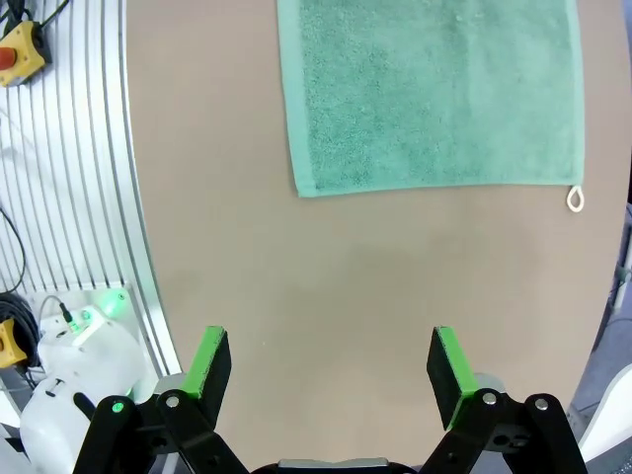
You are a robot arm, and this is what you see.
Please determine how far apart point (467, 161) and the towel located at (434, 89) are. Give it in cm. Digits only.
7.8
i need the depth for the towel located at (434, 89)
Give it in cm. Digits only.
30.5
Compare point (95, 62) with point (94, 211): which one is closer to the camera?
point (95, 62)
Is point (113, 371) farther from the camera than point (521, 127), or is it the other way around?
point (113, 371)
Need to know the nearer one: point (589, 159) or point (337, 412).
point (589, 159)
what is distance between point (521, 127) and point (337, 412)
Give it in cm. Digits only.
40.1
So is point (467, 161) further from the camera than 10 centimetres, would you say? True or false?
True.
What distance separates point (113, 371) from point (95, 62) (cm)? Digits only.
45.6
